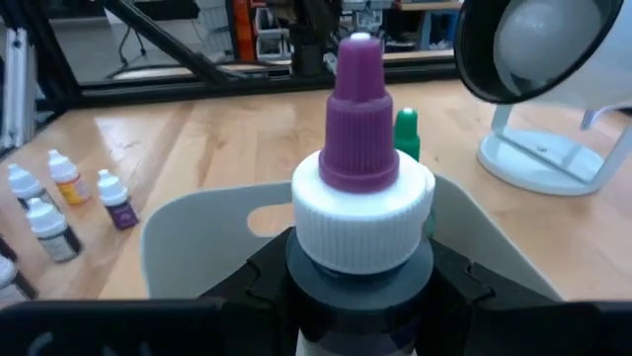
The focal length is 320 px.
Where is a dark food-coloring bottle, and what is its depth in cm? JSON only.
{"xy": [113, 191], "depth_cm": 23.2}
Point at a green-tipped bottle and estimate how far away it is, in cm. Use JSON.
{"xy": [407, 137], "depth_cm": 10.8}
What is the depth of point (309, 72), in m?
0.49
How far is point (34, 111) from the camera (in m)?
0.40
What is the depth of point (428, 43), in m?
2.27
